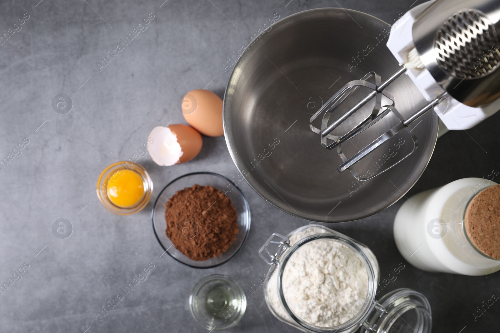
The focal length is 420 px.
The object referred to as the cracked eggshell at x=174, y=144 is roughly 6 cm long.
Between the flour and the glass bowl of cocoa powder at x=201, y=219, the one that comes first in depth is the flour.
The real-world width of the cocoa powder at x=201, y=222 is close to 8 cm.
